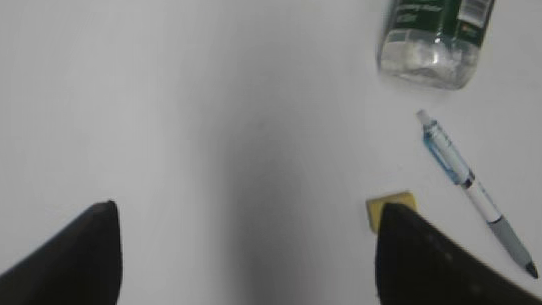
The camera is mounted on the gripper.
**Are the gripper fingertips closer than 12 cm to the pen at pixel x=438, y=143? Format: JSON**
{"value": false}

